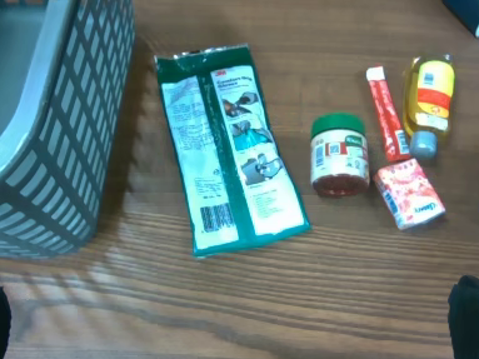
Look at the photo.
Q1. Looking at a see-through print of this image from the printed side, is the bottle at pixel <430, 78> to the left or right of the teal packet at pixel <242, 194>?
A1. right

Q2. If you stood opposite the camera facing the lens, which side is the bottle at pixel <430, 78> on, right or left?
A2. left

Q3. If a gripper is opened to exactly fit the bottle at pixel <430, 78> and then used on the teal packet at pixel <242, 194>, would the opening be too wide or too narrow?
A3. too narrow

